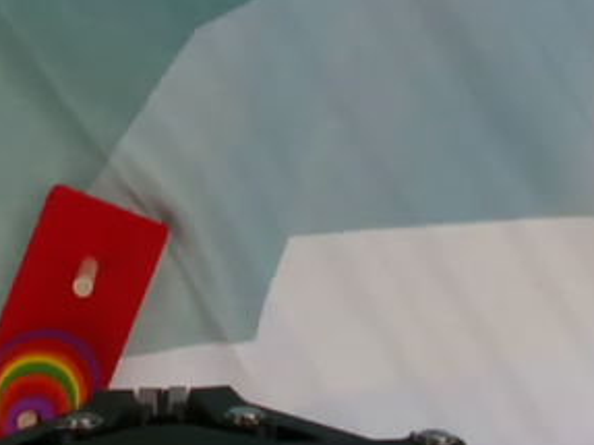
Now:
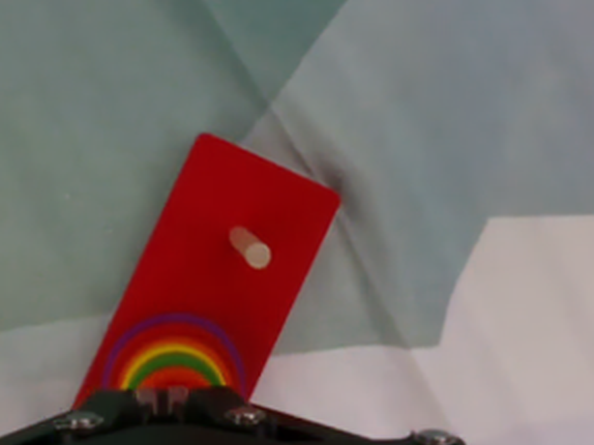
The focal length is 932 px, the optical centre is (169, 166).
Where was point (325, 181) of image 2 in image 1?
[158, 216]
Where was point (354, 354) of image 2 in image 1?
[190, 353]
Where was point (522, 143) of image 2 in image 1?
[313, 176]
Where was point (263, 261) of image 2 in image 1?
[87, 289]
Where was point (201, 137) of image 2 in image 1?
[55, 188]
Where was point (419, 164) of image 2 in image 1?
[232, 198]
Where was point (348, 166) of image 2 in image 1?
[174, 203]
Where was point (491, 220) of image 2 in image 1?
[292, 238]
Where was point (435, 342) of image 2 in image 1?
[252, 337]
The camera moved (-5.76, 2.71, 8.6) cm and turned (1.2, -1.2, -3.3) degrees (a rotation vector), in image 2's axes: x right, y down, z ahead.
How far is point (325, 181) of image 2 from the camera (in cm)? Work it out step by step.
Match in image 1: (158, 216)
Lens distortion: small
With the camera's turn undone = (158, 216) rotated by (-1.2, 1.2, 3.3) degrees = (174, 235)
Shift in x = 174 − 325 = -151 px
Pixels from centre = 174 − 169 = 5 px
Depth = (focal length × move right − pixels from centre × move ahead) ÷ shift = (932 × (-5.76) − 5 × 8.6) ÷ (-151) = (-5368.32 − 43) ÷ (-151) = -5411.32 ÷ (-151) = 35.8 cm
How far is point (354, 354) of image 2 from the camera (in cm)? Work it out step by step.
Match in image 1: (190, 353)
Lens distortion: small
With the camera's turn undone = (190, 353) rotated by (-1.2, 1.2, 3.3) degrees = (198, 375)
Shift in x = 198 − 354 = -156 px
Pixels from centre = 198 − 169 = 29 px
Depth = (focal length × move right − pixels from centre × move ahead) ÷ shift = (932 × (-5.76) − 29 × 8.6) ÷ (-156) = (-5368.32 − 249.4) ÷ (-156) = -5617.72 ÷ (-156) = 36.0 cm
